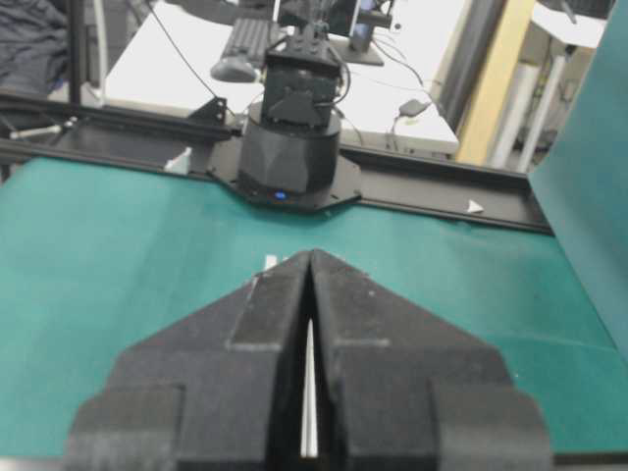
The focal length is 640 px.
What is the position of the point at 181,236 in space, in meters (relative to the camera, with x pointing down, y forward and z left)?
(-0.009, 0.707, 0.142)

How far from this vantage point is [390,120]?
1196 mm

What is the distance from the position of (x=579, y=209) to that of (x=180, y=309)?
1.635ft

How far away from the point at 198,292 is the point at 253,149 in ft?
0.715

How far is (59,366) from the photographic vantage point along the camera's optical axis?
511mm

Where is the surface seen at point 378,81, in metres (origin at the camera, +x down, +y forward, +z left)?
(-0.357, 1.395, -0.151)

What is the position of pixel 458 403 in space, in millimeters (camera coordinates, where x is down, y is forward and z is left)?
(18, 71, -17)

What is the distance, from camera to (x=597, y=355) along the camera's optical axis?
0.649m

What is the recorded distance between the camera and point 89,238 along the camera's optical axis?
2.208 feet

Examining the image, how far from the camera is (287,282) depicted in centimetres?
12.1

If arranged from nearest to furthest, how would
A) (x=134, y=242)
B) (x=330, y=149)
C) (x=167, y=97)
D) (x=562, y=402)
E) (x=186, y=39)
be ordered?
(x=562, y=402) → (x=134, y=242) → (x=330, y=149) → (x=167, y=97) → (x=186, y=39)

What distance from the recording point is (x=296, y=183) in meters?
0.773

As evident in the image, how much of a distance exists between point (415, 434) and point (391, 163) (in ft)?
3.039

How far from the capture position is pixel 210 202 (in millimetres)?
785

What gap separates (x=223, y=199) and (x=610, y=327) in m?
0.468

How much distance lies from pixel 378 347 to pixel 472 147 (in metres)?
1.510

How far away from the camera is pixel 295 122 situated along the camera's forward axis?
0.726m

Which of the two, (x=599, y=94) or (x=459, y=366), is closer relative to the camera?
(x=459, y=366)

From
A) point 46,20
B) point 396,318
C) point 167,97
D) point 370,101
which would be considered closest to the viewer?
point 396,318

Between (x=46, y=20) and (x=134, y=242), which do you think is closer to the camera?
(x=134, y=242)

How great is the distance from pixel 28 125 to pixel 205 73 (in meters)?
0.430

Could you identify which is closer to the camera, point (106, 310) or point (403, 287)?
point (106, 310)

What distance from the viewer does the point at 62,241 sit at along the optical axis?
2.162ft
